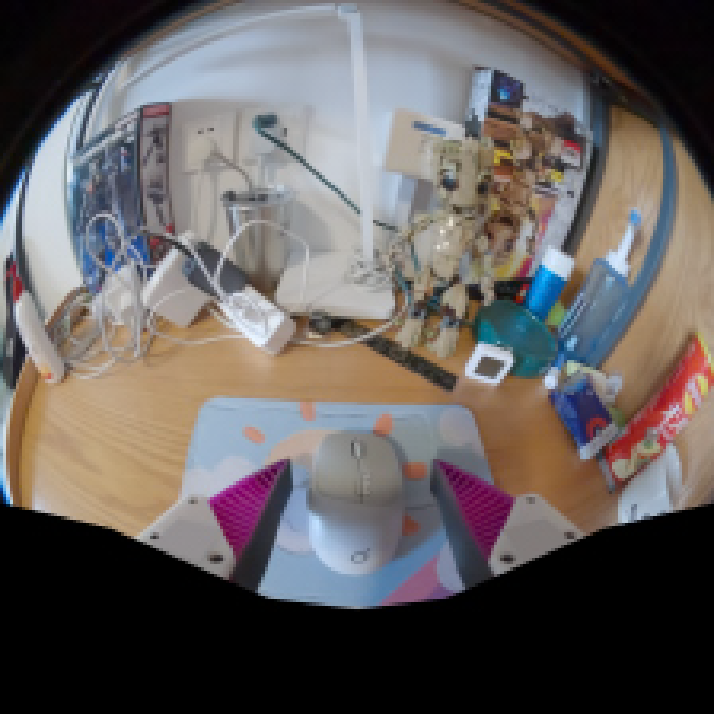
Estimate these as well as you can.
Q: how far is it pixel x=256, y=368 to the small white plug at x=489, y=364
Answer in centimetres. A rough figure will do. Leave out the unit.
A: 24
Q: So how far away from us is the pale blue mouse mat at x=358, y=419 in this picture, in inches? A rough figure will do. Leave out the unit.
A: 10
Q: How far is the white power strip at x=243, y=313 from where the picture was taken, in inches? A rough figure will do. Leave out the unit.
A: 11
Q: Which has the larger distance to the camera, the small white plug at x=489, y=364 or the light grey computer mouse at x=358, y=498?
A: small white plug
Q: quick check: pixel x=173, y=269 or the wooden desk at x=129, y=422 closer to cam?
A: wooden desk at x=129, y=422
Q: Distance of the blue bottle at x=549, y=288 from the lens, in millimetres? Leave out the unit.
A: 315
